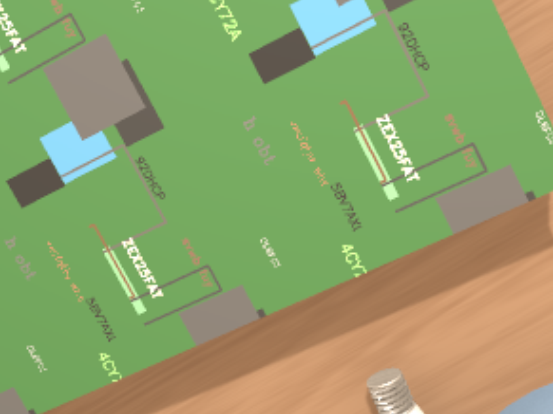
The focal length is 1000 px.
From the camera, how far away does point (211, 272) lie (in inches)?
11.45

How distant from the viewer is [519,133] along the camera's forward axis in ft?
0.887

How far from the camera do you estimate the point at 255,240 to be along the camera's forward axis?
0.941 feet

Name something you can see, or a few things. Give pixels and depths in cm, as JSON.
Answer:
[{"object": "book", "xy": [139, 84], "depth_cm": 27.8}]

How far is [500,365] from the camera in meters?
0.321
